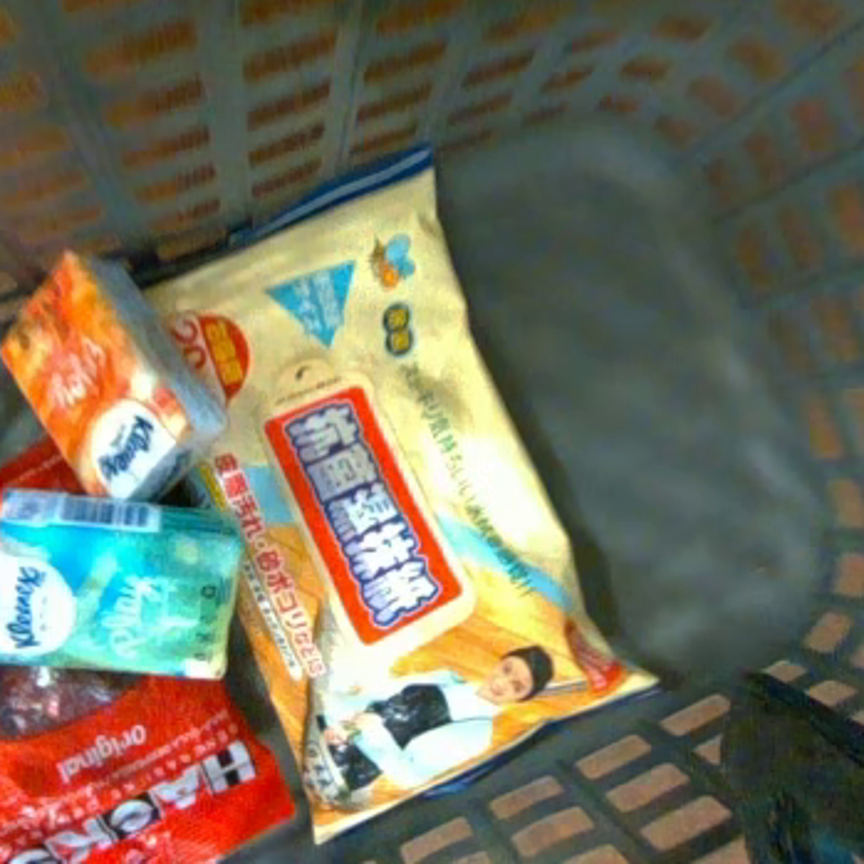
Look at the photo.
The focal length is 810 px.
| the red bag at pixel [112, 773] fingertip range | 210 mm. |
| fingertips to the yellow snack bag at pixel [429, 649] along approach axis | 145 mm. |
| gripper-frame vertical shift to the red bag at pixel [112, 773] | Down: 151 mm. |
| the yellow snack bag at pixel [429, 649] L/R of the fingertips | Right. |
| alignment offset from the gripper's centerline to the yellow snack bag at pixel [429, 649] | Right: 33 mm and down: 114 mm. |
